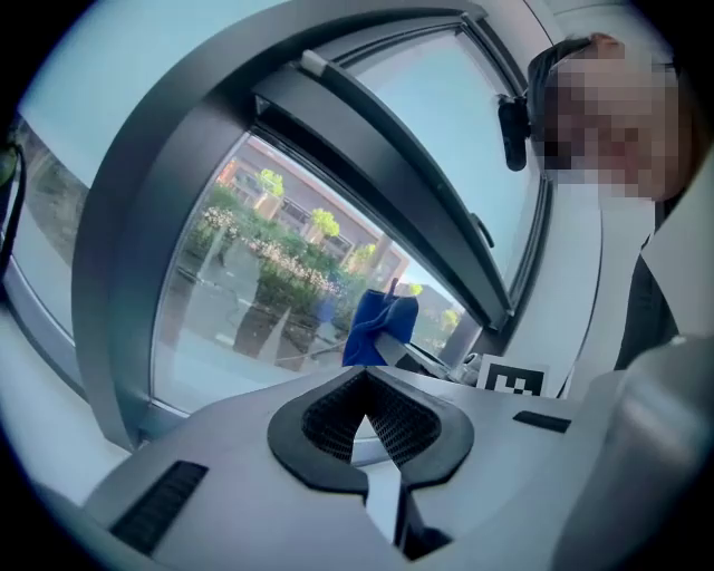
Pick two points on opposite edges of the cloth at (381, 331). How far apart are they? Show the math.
True size: about 8.0 cm
Edge pixels: (351, 323), (410, 340)
Apparent size = sqrt((410 - 351)^2 + (340 - 323)^2) = 61 px
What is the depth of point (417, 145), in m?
0.187
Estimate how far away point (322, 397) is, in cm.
6.7
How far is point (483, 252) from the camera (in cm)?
31.9
